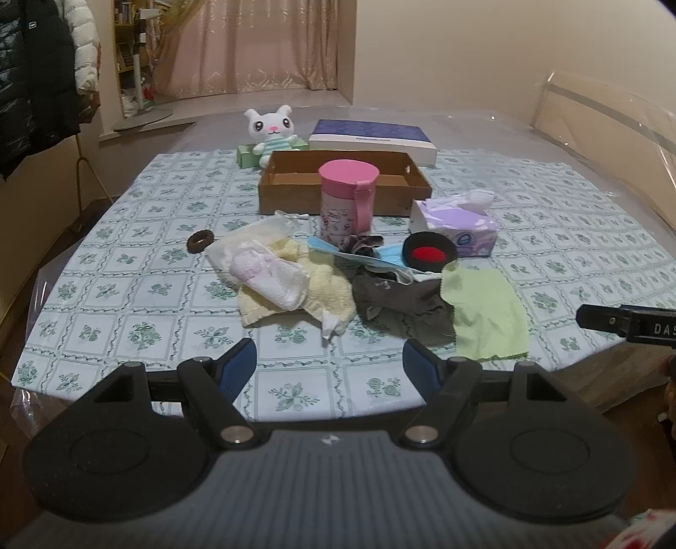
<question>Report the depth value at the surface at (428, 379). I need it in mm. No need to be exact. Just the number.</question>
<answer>101</answer>
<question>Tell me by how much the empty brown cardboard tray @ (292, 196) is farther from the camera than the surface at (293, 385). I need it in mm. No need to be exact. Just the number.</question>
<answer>250</answer>
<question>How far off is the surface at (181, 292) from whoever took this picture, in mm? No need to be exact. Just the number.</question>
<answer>432</answer>
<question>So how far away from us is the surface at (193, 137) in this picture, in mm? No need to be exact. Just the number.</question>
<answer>1048</answer>
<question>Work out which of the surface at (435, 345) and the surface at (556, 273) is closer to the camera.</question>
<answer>surface at (435, 345)</answer>
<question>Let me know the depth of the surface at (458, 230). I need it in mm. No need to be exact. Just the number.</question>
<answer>484</answer>
